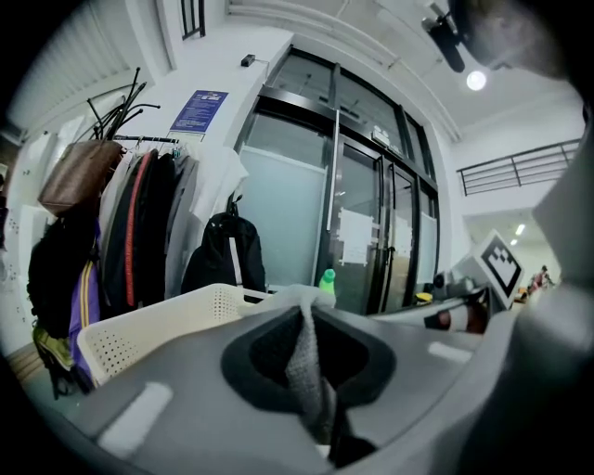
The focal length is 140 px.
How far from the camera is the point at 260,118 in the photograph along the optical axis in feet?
4.03

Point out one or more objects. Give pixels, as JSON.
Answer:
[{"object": "round ceiling lamp", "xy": [477, 82]}]

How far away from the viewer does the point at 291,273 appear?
1.25 meters

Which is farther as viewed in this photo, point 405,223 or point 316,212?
point 405,223

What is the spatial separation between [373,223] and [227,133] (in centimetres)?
166.6

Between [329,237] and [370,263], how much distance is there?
683 mm

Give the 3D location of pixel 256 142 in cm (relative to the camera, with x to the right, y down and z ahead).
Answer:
(-44.2, -93.5, 120.1)

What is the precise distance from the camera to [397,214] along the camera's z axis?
1.72 meters

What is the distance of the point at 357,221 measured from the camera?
1.47m

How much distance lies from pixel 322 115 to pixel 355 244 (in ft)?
4.98

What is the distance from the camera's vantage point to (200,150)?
1.943ft

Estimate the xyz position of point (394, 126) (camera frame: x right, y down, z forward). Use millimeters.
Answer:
(1964, -2311, 2152)

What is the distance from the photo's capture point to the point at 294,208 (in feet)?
4.18

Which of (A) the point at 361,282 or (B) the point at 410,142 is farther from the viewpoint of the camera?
(B) the point at 410,142

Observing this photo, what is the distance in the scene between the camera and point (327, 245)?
126.0cm

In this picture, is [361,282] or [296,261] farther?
[361,282]

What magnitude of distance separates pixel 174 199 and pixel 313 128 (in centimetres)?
165.7

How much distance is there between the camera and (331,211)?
127.4 cm
